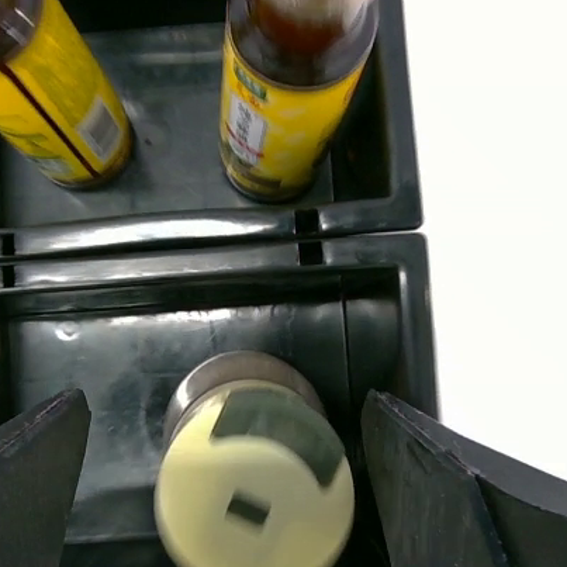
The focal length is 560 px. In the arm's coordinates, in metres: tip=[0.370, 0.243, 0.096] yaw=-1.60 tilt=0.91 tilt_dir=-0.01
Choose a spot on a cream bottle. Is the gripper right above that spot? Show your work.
Cream bottle: pixel (255, 504)
Spot straight below the gripper: (221, 403)
Error right in the picture: about 0.009 m
Error up in the picture: about -0.022 m
Picture right, in the arm's axes = (cos(yaw), sin(yaw)) = (cos(-1.60), sin(-1.60)) = (-0.029, -1.000)
Picture up, in the arm's axes = (-sin(yaw), cos(yaw)) = (1.000, -0.029)
Move = error right * picture right + error up * picture up = 0.009 * (-0.029, -1.000) + (-0.022) * (1.000, -0.029) = (-0.022, -0.008) m
New position = tip + move = (0.370, 0.243) + (-0.022, -0.008) = (0.348, 0.235) m
Distance to move = sqrt((-0.022)^2 + (-0.008)^2) = 0.023 m
Lined up (within 0.02 m)? 0.023 >= 0.02, so no
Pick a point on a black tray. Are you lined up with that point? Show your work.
Black tray: pixel (396, 173)
Spot straight below the gripper: (221, 403)
Error right in the picture: about 0.051 m
Error up in the picture: about 0.066 m
Picture right, in the arm's axes = (cos(yaw), sin(yaw)) = (cos(-1.60), sin(-1.60)) = (-0.029, -1.000)
Picture up, in the arm's axes = (-sin(yaw), cos(yaw)) = (1.000, -0.029)
Move = error right * picture right + error up * picture up = 0.051 * (-0.029, -1.000) + 0.066 * (1.000, -0.029) = (0.065, -0.053) m
New position = tip + move = (0.370, 0.243) + (0.065, -0.053) = (0.435, 0.190) m
Distance to move = sqrt(0.065^2 + (-0.053)^2) = 0.084 m
Lined up (within 0.02 m)? 0.084 >= 0.02, so no
